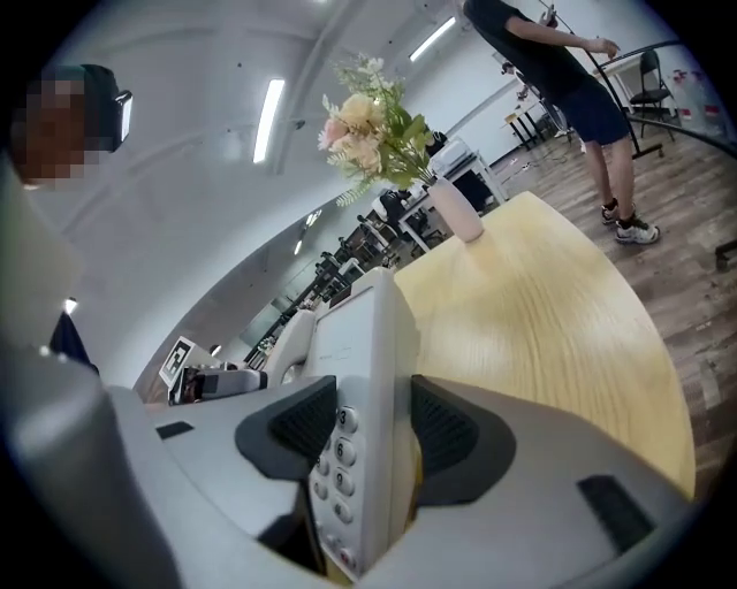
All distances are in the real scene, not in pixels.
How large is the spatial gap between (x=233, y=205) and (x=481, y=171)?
4.26 meters

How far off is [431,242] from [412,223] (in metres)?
0.61

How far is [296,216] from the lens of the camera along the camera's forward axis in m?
3.63

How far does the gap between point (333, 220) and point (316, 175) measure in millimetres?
2027

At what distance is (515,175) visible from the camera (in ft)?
7.46

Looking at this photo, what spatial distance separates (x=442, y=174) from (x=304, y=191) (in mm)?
3578

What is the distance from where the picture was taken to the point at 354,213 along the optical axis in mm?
6574

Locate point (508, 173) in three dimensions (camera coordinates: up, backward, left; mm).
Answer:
(2483, -2625, -2844)

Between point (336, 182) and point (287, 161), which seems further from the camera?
point (336, 182)

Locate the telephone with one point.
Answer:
[369,368]

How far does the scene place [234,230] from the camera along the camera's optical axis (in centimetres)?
277.2

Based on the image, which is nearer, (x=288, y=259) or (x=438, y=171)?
(x=438, y=171)

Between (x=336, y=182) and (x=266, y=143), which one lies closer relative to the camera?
(x=266, y=143)

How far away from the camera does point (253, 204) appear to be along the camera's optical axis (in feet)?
10.16

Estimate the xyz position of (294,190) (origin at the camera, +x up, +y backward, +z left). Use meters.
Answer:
(2.547, -3.765, 1.922)

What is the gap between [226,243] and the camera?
2645mm

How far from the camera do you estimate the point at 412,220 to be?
8.659 ft

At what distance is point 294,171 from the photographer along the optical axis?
3885 mm
